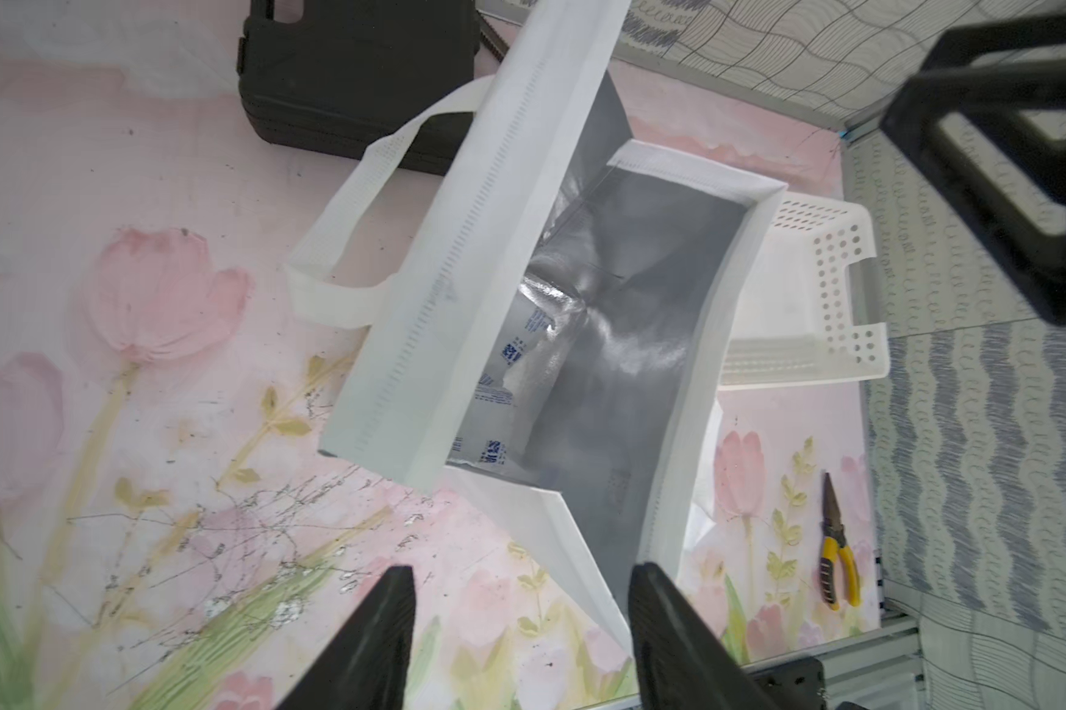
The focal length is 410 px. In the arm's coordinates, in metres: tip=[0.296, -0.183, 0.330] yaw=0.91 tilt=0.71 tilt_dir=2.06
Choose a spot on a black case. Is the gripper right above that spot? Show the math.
Black case: pixel (341, 74)
Going straight down, the gripper lands at: (413, 469)
Error right in the image ≈ -0.076 m
Error up in the image ≈ 0.307 m
Image right, in the arm's axes = (cos(yaw), sin(yaw)) = (cos(0.91), sin(0.91)) = (0.614, 0.790)
Image up, in the arm's axes = (-sin(yaw), cos(yaw)) = (-0.790, 0.614)
Move = error right × image right + error up × image up = -0.076 × (0.614, 0.790) + 0.307 × (-0.790, 0.614) = (-0.289, 0.128) m
New position = tip + move = (0.296, -0.183) + (-0.289, 0.128) = (0.007, -0.055) m
Length of the move = √((-0.289)² + 0.128²) = 0.316 m
Lined up (within 0.02 m)? 0.316 ≥ 0.02, so no
